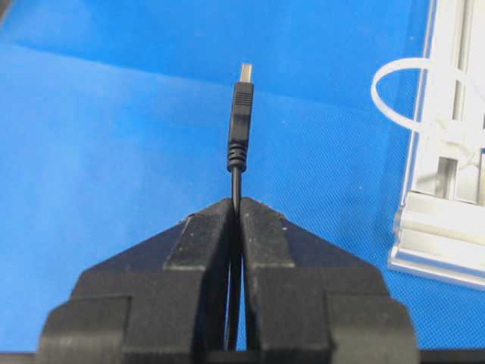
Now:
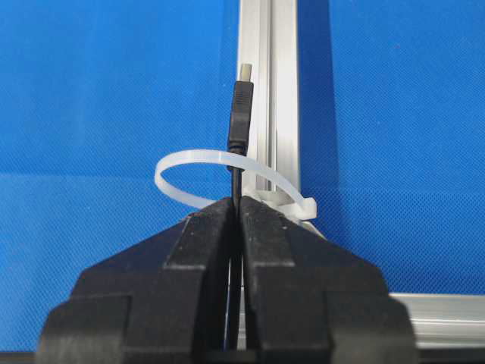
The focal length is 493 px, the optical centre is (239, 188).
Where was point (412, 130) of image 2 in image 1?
out of view
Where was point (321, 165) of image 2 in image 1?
out of view
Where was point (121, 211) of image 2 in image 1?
[310, 128]
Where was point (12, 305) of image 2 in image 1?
[214, 187]
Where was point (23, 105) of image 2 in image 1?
[234, 33]
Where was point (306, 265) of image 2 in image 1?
on the gripper
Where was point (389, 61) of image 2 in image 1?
out of view
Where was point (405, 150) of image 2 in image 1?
out of view
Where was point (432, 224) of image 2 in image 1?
out of view
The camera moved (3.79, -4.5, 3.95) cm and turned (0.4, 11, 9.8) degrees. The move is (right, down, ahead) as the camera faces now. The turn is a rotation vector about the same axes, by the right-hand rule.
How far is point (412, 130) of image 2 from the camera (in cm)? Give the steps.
In image 1: out of view, so can't triangulate
Depth by eye ≈ 25.9 cm
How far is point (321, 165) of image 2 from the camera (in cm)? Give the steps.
In image 1: out of view, so can't triangulate
Depth by eye ≈ 25.1 cm
